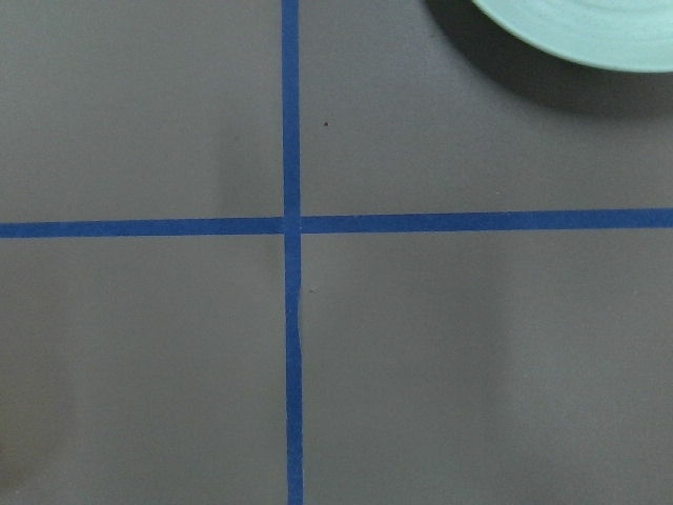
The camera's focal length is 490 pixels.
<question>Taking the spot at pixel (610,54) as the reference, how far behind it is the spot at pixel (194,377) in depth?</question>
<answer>7.5 centimeters</answer>
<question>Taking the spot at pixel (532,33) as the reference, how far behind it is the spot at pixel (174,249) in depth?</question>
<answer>7.3 centimeters</answer>
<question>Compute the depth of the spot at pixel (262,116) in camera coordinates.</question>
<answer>28.6 centimeters</answer>
